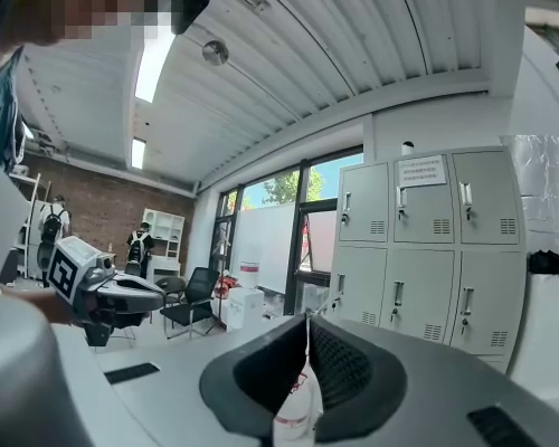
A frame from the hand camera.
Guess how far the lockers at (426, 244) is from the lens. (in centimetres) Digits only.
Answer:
57
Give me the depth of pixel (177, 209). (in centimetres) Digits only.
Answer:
417
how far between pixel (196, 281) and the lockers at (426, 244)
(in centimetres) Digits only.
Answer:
258
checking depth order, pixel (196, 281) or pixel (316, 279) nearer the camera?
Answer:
pixel (316, 279)
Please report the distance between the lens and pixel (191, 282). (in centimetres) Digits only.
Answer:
225
